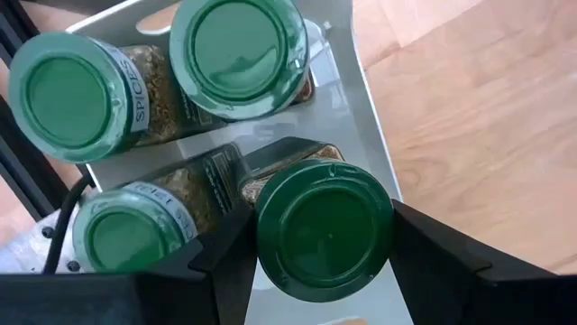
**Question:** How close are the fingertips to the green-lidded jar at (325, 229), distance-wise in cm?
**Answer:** roughly 2.0 centimeters

